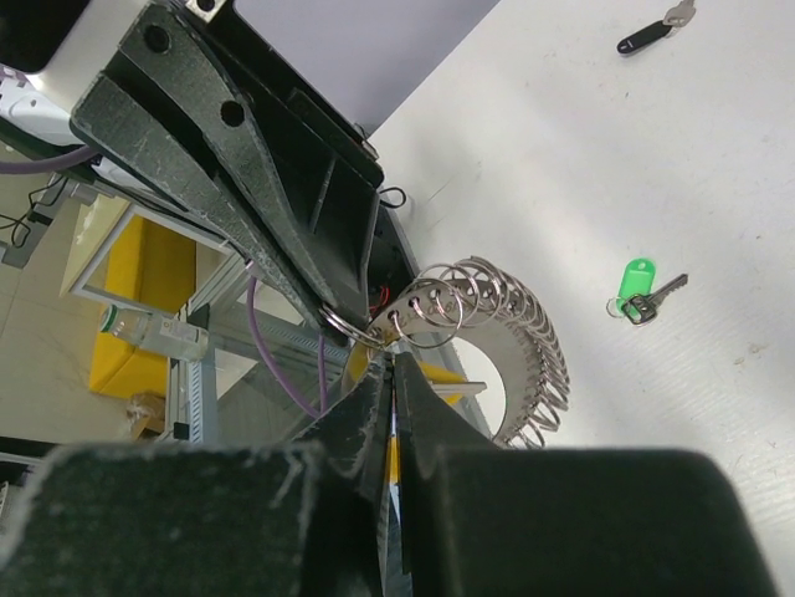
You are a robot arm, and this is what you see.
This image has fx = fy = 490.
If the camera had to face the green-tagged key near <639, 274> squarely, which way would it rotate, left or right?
right
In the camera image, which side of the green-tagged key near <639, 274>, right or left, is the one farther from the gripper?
right
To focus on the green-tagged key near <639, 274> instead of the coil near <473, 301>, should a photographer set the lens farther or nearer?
farther
